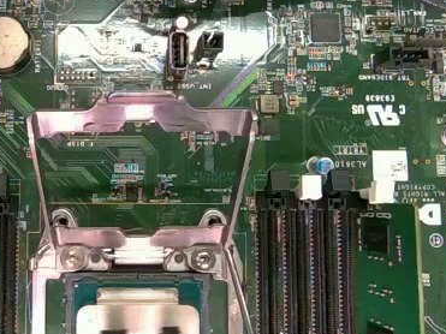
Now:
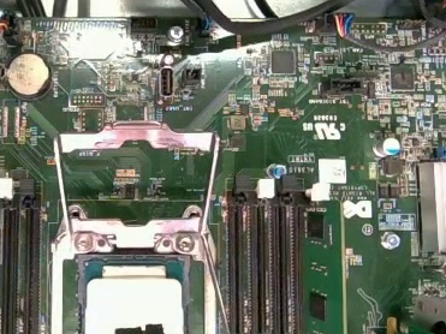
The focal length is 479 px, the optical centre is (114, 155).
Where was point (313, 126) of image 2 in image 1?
[364, 109]
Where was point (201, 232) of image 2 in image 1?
[225, 244]
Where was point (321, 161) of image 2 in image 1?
[376, 153]
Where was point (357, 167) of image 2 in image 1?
[422, 161]
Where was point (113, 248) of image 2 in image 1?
[111, 264]
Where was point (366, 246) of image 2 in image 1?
[434, 262]
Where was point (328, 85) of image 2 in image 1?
[386, 56]
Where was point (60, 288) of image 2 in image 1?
[42, 317]
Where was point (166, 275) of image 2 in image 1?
[179, 300]
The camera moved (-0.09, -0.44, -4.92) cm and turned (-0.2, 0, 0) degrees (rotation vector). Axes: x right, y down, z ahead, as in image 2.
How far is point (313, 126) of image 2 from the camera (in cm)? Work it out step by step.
Same point in image 1: (364, 109)
Lens distortion: small
Without the rotation = (364, 109) rotated by (0.2, 0, 0) degrees = (364, 107)
Parallax in x = 364 − 313 = 51 px
Pixels from centre = 364 − 114 = 250 px
Depth = (focal length × move right − pixels from centre × move ahead) / parallax = (479 × (-0.09) − 250 × (-4.92)) / 51 = (-43.11 − (-1230)) / 51 = 1186.89 / 51 = 23.3 cm
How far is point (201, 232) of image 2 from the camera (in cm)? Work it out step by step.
Same point in image 1: (225, 244)
Lens distortion: small
Without the rotation = (225, 244) rotated by (0.2, 0, 0) degrees = (225, 242)
Parallax in x = 225 − 201 = 24 px
Pixels from centre = 225 − 114 = 111 px
Depth = (focal length × move right − pixels from centre × move ahead) / parallax = (479 × (-0.09) − 111 × (-4.92)) / 24 = (-43.11 − (-546.12)) / 24 = 503.01 / 24 = 21.0 cm
